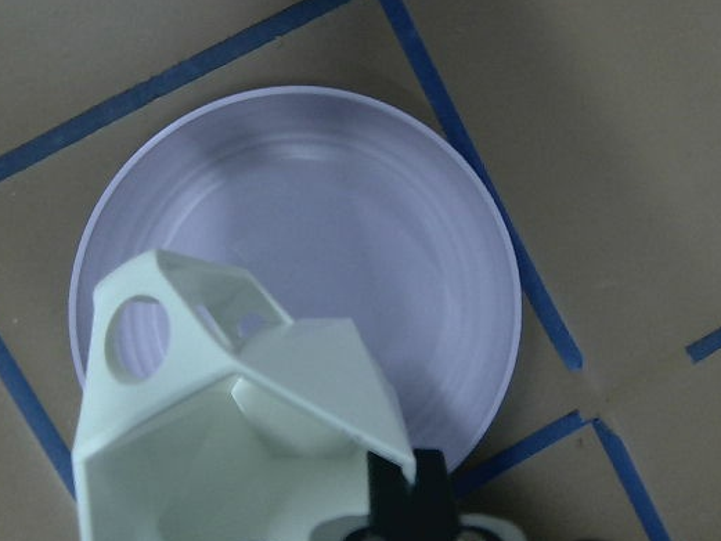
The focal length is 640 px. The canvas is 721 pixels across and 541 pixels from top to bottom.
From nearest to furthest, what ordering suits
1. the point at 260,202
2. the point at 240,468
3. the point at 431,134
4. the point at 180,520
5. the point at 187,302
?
the point at 187,302 < the point at 180,520 < the point at 240,468 < the point at 431,134 < the point at 260,202

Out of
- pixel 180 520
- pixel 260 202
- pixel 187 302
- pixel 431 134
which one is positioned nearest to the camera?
pixel 187 302

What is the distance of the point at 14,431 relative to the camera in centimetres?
30.3

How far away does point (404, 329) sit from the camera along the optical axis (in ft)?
1.01

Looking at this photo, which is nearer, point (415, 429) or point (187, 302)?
point (187, 302)

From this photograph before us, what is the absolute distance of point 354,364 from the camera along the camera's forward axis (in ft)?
0.72

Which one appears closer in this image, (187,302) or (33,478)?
(187,302)

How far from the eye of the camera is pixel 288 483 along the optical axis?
0.755 feet

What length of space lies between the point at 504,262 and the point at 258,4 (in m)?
0.16

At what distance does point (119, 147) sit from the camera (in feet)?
0.96

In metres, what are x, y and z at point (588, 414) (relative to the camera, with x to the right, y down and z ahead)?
(0.116, 0.073, 0.326)

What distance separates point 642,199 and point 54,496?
12.56 inches

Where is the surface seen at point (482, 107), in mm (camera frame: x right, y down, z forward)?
(59, -79, 305)

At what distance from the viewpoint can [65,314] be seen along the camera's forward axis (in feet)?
0.98

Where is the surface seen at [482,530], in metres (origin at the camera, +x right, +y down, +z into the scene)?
(0.022, 0.047, 0.117)

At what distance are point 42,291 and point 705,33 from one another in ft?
1.12

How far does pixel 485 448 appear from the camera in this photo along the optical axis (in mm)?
324

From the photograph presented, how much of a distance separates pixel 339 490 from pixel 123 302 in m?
0.09

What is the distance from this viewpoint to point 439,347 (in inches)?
12.25

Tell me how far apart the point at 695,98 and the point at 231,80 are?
0.23m

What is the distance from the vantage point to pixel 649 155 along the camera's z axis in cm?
31.5

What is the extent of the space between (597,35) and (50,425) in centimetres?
32.1

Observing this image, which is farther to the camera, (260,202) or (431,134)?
(260,202)
